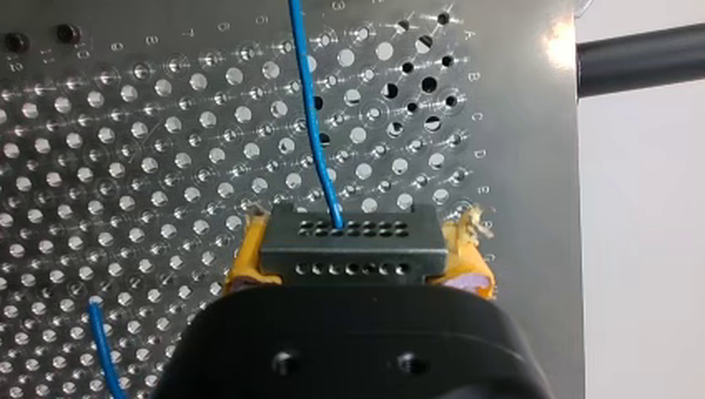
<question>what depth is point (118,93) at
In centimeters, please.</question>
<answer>27.4 centimeters</answer>
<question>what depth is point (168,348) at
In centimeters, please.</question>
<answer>32.4 centimeters</answer>
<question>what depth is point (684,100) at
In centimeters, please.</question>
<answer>28.0 centimeters</answer>
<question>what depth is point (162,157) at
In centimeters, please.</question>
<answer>28.3 centimeters</answer>
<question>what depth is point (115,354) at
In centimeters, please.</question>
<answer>32.8 centimeters</answer>
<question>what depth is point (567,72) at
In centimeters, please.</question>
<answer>25.1 centimeters</answer>
